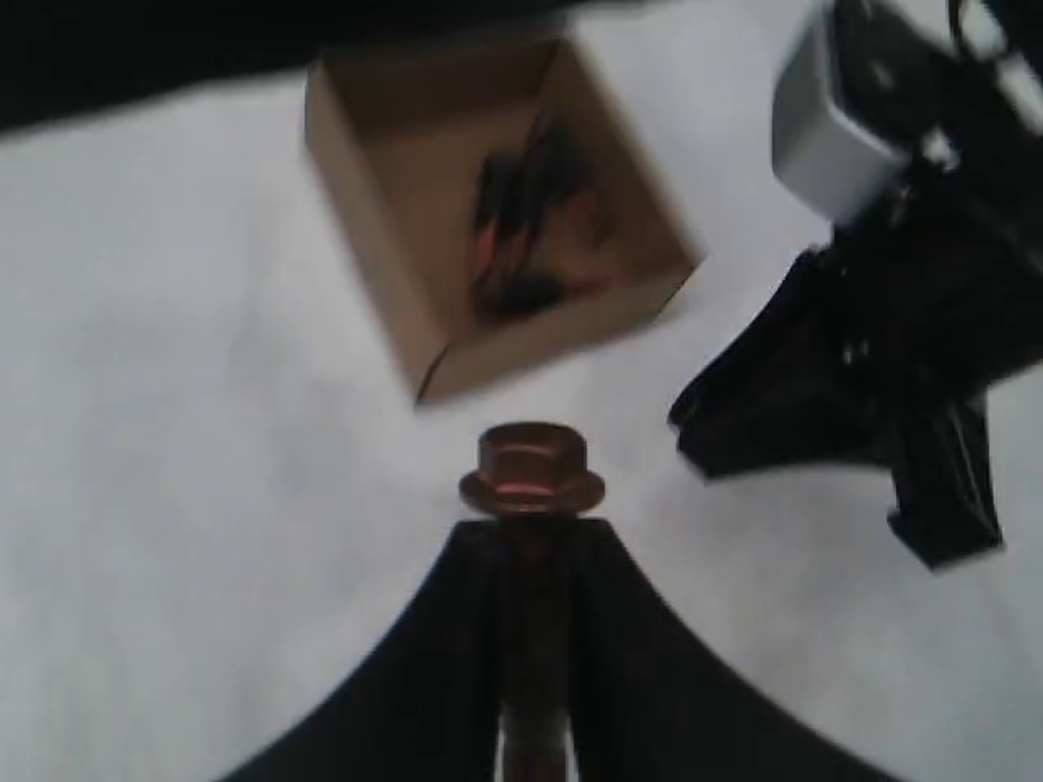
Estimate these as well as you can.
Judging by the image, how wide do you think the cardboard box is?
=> 0.160 m.
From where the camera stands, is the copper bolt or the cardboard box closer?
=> The copper bolt.
